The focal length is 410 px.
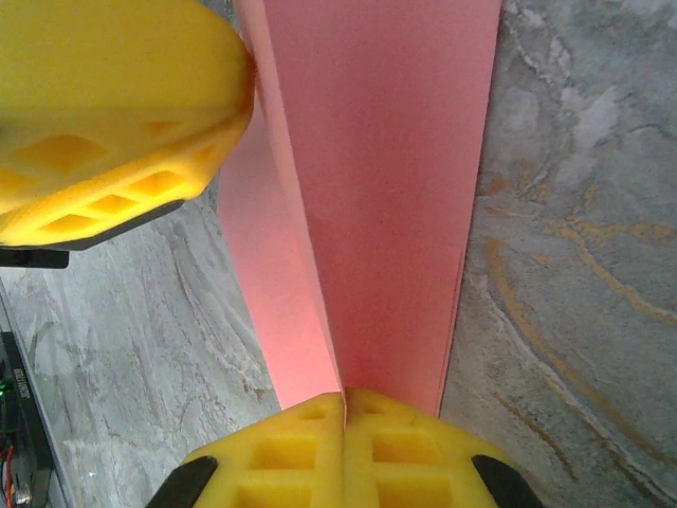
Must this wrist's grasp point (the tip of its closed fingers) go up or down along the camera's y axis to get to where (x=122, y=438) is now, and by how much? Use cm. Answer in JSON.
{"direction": "down", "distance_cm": 5.9}

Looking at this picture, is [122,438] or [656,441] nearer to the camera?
[656,441]

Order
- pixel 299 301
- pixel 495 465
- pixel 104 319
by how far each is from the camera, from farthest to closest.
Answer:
pixel 104 319 → pixel 299 301 → pixel 495 465

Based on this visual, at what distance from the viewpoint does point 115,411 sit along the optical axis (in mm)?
216

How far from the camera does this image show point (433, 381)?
0.084 m

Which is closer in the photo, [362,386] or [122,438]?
[362,386]

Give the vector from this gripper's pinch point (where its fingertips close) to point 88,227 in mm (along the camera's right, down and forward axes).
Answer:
(-59, -42, 1)

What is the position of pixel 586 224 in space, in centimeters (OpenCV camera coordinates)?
(4.2, -0.5, 7.0)

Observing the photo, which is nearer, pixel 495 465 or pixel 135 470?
pixel 495 465

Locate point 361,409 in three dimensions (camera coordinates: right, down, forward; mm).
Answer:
(4, 30, 80)

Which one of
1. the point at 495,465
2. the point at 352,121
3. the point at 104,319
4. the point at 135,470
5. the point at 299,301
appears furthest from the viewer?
the point at 104,319

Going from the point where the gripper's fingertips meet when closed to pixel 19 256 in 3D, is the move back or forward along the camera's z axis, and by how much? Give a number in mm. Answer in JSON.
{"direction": "forward", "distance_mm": 17}

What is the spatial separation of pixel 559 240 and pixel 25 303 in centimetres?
45.8

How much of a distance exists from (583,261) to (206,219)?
127 mm

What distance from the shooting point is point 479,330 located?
0.082 m

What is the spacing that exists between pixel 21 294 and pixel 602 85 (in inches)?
19.14

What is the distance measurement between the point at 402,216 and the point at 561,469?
5.3cm

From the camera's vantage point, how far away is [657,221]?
2.48 inches

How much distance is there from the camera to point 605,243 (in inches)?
2.67

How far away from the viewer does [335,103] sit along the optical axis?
0.282 feet

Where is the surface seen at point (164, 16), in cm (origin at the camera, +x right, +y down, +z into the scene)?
(-2.7, -3.7, 6.3)

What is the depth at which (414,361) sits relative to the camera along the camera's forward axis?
8.5 cm

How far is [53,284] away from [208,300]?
234mm

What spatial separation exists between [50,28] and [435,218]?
0.221 ft

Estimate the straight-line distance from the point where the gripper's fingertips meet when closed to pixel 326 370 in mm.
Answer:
13

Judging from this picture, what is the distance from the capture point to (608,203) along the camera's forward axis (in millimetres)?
68

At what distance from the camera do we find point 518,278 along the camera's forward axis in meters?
0.077
